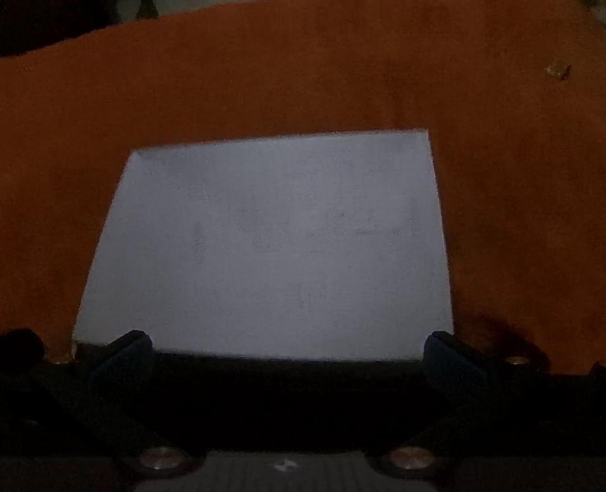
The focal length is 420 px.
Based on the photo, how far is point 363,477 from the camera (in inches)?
2.14

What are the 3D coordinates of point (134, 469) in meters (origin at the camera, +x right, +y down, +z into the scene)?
(-0.024, 0.033, 0.053)

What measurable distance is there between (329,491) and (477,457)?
0.02 metres

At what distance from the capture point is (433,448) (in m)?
0.06

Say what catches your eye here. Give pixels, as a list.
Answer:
- pale grey sheet (274, 243)
- orange-covered counter (549, 221)

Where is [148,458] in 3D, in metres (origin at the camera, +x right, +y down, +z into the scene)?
(-0.023, 0.032, 0.056)

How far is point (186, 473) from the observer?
5.4 cm

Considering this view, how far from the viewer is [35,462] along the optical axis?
49mm

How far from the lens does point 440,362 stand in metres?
0.11

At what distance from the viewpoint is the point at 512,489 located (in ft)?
0.16

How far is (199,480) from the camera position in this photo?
52 millimetres

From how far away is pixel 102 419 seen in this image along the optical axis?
6.4cm
